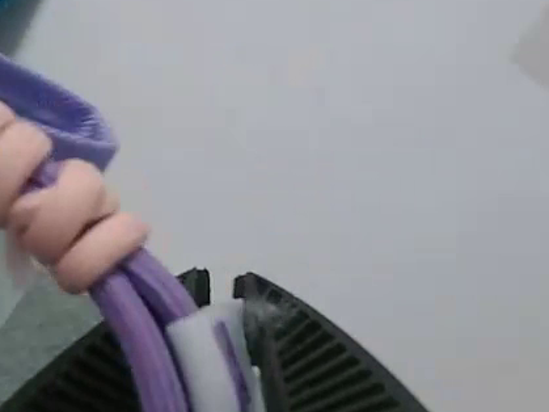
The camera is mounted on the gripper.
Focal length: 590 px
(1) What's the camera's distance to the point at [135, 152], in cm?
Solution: 52.7 centimeters
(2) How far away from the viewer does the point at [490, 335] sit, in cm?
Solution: 45.7 centimeters
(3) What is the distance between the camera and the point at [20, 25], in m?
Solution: 0.543 meters
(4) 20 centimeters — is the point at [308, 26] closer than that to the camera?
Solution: no
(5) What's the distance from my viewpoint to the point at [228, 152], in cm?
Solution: 50.5 centimeters
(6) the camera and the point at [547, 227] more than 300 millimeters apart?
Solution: yes
